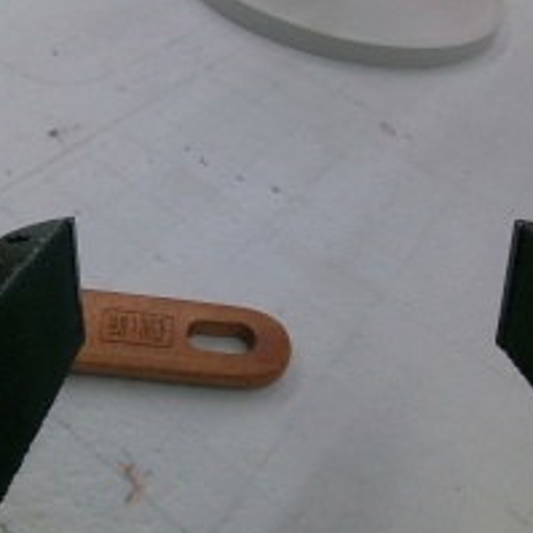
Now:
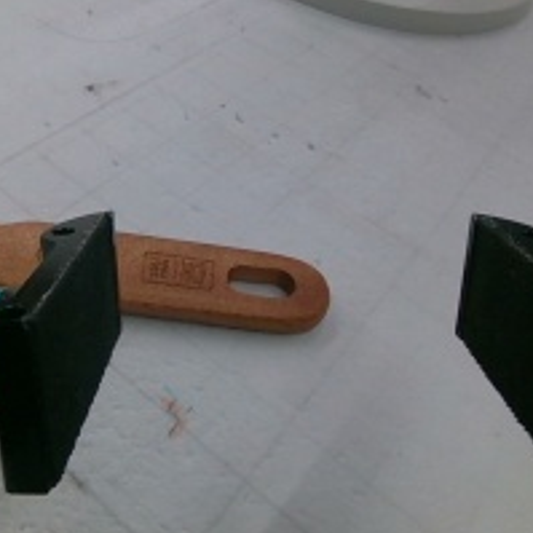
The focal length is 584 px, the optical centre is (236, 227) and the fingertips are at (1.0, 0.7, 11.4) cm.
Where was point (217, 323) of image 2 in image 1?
[176, 381]
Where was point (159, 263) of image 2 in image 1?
[117, 321]
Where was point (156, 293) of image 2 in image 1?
[114, 352]
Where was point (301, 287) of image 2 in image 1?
[261, 341]
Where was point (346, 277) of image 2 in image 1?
[309, 326]
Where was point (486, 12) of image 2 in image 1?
[452, 45]
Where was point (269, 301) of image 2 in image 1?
[228, 357]
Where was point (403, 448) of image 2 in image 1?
[363, 506]
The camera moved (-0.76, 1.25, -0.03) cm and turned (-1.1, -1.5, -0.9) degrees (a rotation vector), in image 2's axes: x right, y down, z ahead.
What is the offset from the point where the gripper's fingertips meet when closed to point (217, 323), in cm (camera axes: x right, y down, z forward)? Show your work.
In image 1: (176, 381)
Lens distortion: small
Without the rotation = (176, 381) rotated by (1.1, 1.5, 0.9) degrees = (189, 368)
Shift in y = 368 - 323 = 45 px
Pixels from centre = 368 - 227 = 141 px
Depth = (focal length · move down - pixels from centre · move ahead) / shift = (584 · 1.25 - 141 · (-0.03)) / 45 = (730 - (-4.23)) / 45 = 734.23 / 45 = 16.3 cm
Right of the camera = (x - centre x) · depth / focal length = (217 - 236) · 16.3 / 584 = -0.5 cm
Down from the camera = (y - centre y) · depth / focal length = (323 - 227) · 16.3 / 584 = 2.7 cm
Offset = (right, down, depth) - fingertips = (-0.5, 2.7, 16.3) - (1.0, 0.7, 11.4) = (-1.5, 2.0, 4.9) cm
Between the fingers? no
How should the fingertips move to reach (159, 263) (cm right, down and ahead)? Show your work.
In image 1: (117, 321)
Lens distortion: small
Without the rotation = (117, 321) rotated by (1.1, 1.5, 0.9) degrees = (132, 307)
Shift in y = 307 - 263 = 44 px
Pixels from centre = 307 - 227 = 80 px
Depth = (focal length · move down - pixels from centre · move ahead) / shift = (584 · 1.25 - 80 · (-0.03)) / 44 = (730 - (-2.4)) / 44 = 732.4 / 44 = 16.6 cm
Right of the camera = (x - centre x) · depth / focal length = (159 - 236) · 16.6 / 584 = -2.2 cm
Down from the camera = (y - centre y) · depth / focal length = (263 - 227) · 16.6 / 584 = 1.0 cm
Offset = (right, down, depth) - fingertips = (-2.2, 1.0, 16.6) - (1.0, 0.7, 11.4) = (-3.2, 0.3, 5.2) cm
Between the fingers? no
